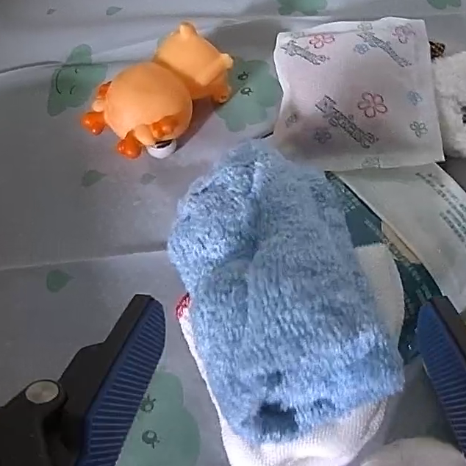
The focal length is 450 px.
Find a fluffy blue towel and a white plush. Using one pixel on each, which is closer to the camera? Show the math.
Fluffy blue towel: pixel (291, 339), depth ≈ 11.9 cm
White plush: pixel (459, 73), depth ≈ 21.8 cm
Comparison: 11.9 < 21.8
Closer to the camera: fluffy blue towel
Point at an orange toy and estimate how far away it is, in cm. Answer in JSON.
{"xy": [144, 104], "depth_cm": 21.9}
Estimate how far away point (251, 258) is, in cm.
14.2
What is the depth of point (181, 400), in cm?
17.0
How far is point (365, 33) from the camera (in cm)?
23.2
